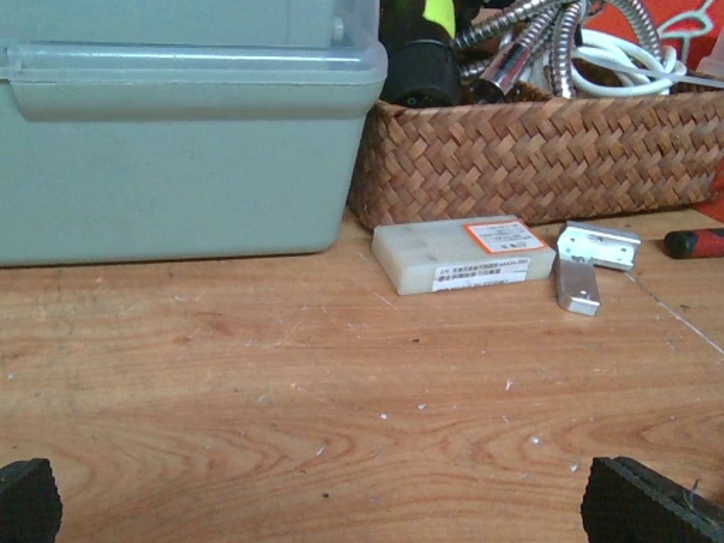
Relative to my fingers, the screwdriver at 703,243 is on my right.
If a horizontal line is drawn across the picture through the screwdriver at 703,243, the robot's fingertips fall below it.
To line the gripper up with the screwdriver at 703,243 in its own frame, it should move 244 millimeters to the right and 50 millimeters down.
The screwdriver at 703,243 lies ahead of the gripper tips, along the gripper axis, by 257 millimeters.
